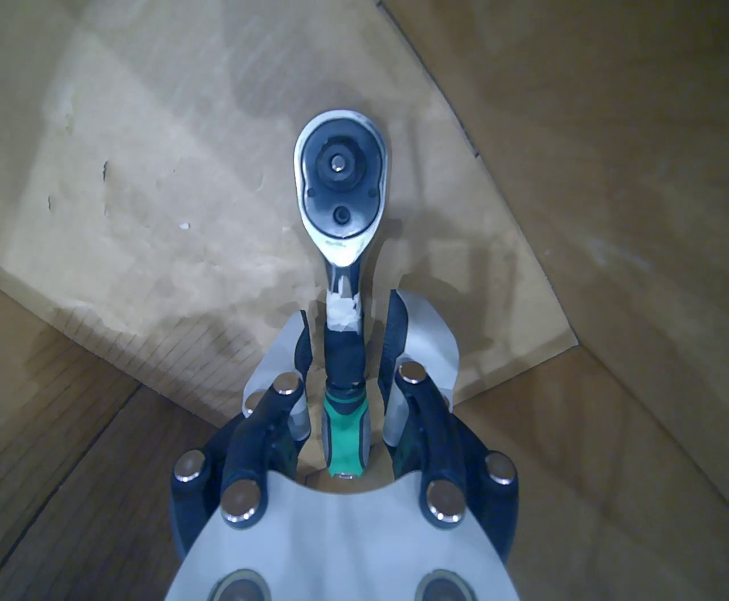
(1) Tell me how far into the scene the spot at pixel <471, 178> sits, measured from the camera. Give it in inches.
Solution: 4.3in.
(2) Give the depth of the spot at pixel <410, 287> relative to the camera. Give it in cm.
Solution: 13.6cm.
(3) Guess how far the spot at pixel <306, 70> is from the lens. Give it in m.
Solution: 0.088m.
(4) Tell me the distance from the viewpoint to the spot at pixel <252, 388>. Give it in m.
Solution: 0.088m.
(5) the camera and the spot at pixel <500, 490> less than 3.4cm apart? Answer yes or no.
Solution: No.
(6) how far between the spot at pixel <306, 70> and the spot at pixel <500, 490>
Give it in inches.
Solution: 5.3in.
